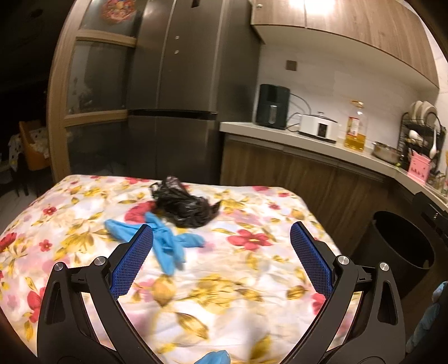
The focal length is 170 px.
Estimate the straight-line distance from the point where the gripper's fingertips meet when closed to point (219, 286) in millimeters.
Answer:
116

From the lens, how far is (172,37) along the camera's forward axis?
0.702m

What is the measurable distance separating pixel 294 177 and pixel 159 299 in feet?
2.596

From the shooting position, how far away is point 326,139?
2.825 ft

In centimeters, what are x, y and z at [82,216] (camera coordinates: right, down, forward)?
(-27.7, 7.7, 25.1)

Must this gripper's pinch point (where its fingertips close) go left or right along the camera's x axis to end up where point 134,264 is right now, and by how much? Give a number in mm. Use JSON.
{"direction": "left", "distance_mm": 49}

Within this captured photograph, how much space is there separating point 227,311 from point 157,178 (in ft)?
3.258

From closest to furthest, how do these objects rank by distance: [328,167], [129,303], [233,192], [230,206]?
[129,303], [230,206], [233,192], [328,167]

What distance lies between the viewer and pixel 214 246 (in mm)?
258

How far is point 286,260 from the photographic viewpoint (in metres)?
0.247

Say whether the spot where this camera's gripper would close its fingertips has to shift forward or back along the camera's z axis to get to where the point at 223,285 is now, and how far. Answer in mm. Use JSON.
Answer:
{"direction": "forward", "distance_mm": 57}

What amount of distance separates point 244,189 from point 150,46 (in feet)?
3.495

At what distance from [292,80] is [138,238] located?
1.429 meters

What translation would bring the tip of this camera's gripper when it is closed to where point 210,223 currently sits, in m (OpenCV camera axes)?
(-0.021, 0.051, 0.188)

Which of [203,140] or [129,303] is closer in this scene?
[129,303]

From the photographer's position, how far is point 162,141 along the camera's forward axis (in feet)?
3.076

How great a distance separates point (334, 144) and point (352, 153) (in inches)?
5.90

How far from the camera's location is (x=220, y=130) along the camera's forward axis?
0.883 metres

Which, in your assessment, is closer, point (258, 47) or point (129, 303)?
point (129, 303)

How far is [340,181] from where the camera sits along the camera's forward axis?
69.3cm

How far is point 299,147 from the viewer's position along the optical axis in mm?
739

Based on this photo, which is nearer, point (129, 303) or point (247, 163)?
point (129, 303)

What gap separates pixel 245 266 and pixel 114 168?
1308 mm

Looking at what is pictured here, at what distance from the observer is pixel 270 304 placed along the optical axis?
6.46 inches

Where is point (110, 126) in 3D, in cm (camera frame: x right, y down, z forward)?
(-81.8, -37.8, 101.9)

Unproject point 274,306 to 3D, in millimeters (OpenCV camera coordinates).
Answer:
(65, 160, 162)

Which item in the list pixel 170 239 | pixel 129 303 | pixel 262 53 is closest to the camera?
pixel 129 303
